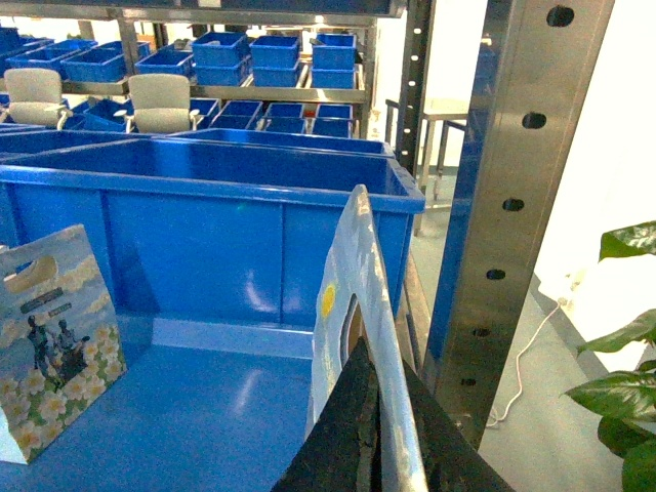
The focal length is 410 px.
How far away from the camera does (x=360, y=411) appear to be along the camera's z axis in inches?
2.89

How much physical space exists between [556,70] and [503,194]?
0.071m

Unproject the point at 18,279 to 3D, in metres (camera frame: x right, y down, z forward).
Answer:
(-0.228, 0.018, 0.293)

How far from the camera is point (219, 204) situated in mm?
403

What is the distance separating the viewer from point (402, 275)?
0.418m

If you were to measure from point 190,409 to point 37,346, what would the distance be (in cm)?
13.4

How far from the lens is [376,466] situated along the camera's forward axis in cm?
7.8

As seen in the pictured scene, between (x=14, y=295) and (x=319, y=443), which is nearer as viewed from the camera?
(x=319, y=443)

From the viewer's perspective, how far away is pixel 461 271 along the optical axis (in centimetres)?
27.8

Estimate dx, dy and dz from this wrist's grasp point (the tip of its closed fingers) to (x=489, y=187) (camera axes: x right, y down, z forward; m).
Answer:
(0.083, -0.063, 0.148)

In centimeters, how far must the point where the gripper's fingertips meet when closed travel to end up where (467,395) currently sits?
26.6

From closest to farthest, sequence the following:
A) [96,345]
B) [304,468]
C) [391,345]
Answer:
1. [304,468]
2. [391,345]
3. [96,345]

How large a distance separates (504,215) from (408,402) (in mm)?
210

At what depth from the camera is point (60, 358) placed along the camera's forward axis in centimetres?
32.8

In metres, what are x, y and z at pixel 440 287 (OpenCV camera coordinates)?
(0.081, 0.026, 0.323)

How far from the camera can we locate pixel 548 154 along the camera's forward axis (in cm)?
23.7

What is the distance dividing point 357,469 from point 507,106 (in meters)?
0.221

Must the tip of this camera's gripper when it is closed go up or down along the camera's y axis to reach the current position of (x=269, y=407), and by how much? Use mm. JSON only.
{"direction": "down", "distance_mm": 121}

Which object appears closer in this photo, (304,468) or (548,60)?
(304,468)

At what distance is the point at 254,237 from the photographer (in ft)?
1.357

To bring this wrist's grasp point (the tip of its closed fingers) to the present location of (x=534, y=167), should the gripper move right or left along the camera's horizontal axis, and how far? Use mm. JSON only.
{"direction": "right", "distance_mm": 107}

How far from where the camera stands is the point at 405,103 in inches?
32.98

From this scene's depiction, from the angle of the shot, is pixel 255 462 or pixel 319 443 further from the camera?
pixel 255 462

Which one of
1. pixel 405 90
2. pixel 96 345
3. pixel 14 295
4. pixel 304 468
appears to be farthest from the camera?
pixel 405 90

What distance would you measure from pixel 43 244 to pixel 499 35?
0.343 m

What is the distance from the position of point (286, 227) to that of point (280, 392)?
0.533 feet

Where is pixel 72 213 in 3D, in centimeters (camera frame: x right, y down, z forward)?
(-27.1, -4.1, 41.7)
